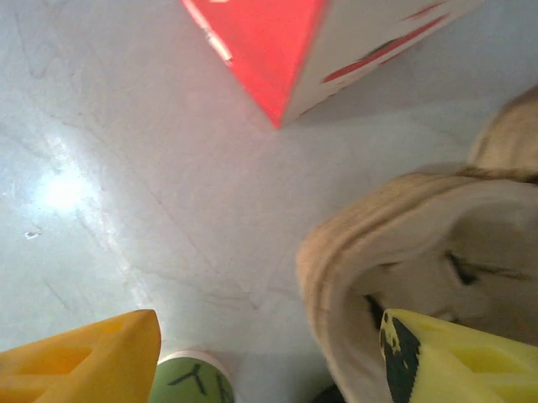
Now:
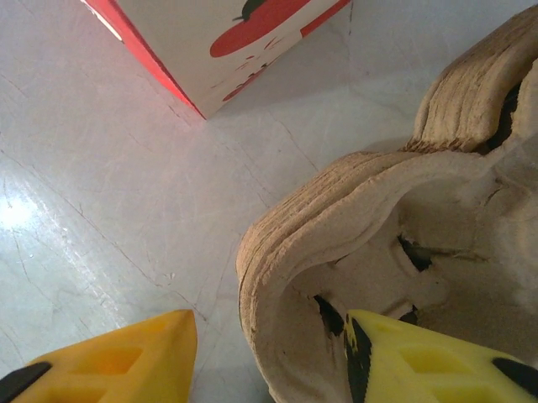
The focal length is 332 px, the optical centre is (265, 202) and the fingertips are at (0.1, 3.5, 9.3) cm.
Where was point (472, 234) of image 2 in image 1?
[519, 255]
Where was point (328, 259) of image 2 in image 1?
[388, 259]
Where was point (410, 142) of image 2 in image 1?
[466, 167]
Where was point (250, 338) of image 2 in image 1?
[316, 321]
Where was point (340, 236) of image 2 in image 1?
[406, 242]
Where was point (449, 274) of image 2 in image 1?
[491, 290]
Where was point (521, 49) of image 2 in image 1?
out of view
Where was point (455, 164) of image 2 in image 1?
[512, 192]
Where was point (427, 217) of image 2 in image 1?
[478, 236]
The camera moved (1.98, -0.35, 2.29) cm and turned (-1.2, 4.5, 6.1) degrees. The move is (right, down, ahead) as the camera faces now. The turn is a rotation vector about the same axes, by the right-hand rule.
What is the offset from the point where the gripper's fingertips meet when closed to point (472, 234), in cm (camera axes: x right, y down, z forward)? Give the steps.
Match in image 1: (519, 255)
Lens distortion: small
With the camera's turn undone = (519, 255) rotated by (1.2, -4.5, -6.1) degrees = (483, 221)
Disparity in y = 221 − 234 = -13 px
Pixels from centre = 221 − 202 = 19 px
Depth = (focal length × move down − pixels from centre × move ahead) / disparity = (332 × (-0.35) − 19 × 2.29) / (-13) = (-116.2 − 43.51) / (-13) = -159.71 / (-13) = 12.3 cm
Right of the camera = (x − centre x) × depth / focal length = (472 − 265) × 12.3 / 332 = 7.7 cm
Down from the camera = (y − centre y) × depth / focal length = (234 − 202) × 12.3 / 332 = 1.2 cm
Offset = (right, down, depth) − fingertips = (7.7, 1.2, 12.3) − (0.1, 3.5, 9.3) = (7.6, -2.3, 3.0) cm
Between the fingers? no
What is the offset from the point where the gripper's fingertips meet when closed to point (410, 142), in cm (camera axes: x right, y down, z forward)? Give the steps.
Match in image 1: (466, 167)
Lens distortion: small
With the camera's turn undone = (466, 167) rotated by (1.2, -4.5, -6.1) degrees = (428, 143)
Disparity in x = 428 − 410 = 18 px
Pixels from centre = 428 − 265 = 163 px
Depth = (focal length × move right − pixels from centre × move ahead) / disparity = (332 × 1.98 − 163 × 2.29) / 18 = (657.36 − 373.27) / 18 = 284.09 / 18 = 15.8 cm
Right of the camera = (x − centre x) × depth / focal length = (410 − 265) × 15.8 / 332 = 6.9 cm
Down from the camera = (y − centre y) × depth / focal length = (142 − 202) × 15.8 / 332 = -2.9 cm
Offset = (right, down, depth) − fingertips = (6.9, -2.9, 15.8) − (0.1, 3.5, 9.3) = (6.8, -6.4, 6.5) cm
Between the fingers? no
